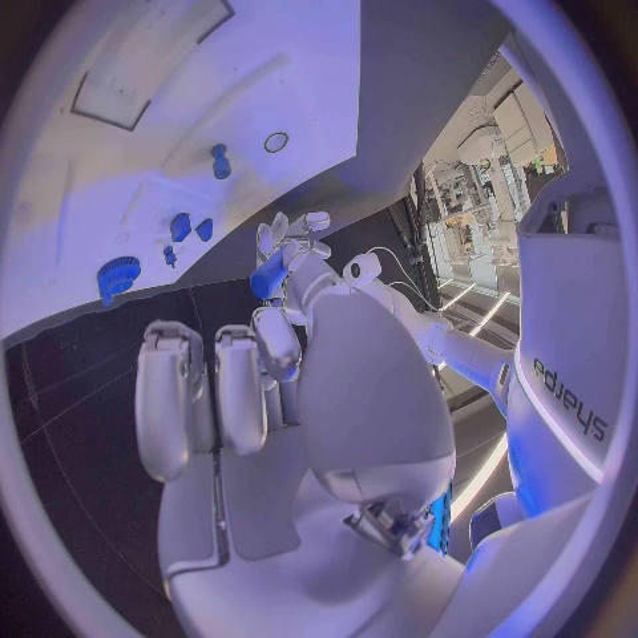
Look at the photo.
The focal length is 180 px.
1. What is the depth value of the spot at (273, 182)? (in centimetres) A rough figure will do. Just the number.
19
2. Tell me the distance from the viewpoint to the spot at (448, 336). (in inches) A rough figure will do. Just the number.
16
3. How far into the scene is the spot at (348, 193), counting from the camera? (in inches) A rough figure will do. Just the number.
13
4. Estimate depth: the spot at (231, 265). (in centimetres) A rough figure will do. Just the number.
42
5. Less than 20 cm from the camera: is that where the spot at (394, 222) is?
Nope
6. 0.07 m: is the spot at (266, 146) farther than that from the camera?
Yep
